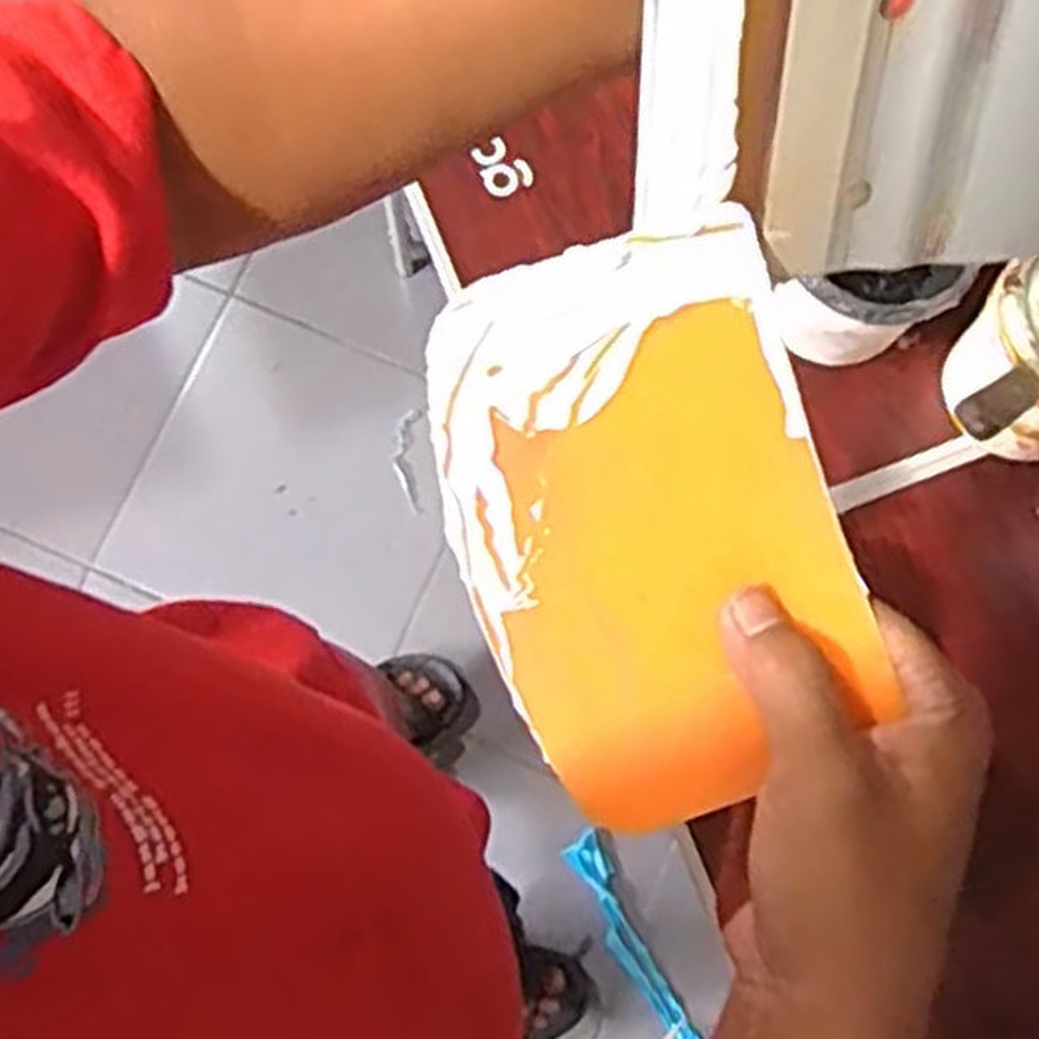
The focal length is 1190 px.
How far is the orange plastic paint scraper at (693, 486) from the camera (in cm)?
30.4
